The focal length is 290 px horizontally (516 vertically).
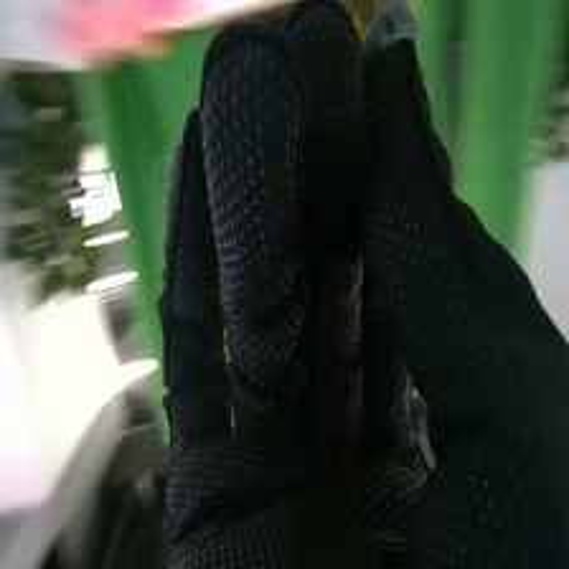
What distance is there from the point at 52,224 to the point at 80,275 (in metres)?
0.352

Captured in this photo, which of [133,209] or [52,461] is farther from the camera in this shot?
[52,461]

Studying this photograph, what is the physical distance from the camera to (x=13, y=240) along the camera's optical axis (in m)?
2.688

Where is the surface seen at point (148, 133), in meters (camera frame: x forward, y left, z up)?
(1.247, 0.606, 0.367)

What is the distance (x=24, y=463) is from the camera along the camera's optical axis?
2981mm

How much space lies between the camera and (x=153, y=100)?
1.229 metres

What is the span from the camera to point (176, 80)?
122.8 centimetres

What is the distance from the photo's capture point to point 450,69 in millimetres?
366

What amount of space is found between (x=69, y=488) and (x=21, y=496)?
1.772 ft

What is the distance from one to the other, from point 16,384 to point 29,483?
2.105 ft

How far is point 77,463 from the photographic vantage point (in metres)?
3.121

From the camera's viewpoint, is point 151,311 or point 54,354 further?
point 54,354

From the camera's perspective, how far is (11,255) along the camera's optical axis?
2.702 meters

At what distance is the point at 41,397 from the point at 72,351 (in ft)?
1.359

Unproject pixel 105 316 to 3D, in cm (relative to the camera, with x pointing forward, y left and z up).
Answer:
(300.7, 191.8, -20.0)

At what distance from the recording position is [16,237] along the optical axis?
268.9 cm

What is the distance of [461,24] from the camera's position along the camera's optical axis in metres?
0.360

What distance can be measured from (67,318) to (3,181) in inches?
33.76

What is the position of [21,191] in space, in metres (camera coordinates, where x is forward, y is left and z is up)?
(2.638, 2.462, 0.473)

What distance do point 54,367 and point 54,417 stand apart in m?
0.330

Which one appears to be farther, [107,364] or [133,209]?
[107,364]
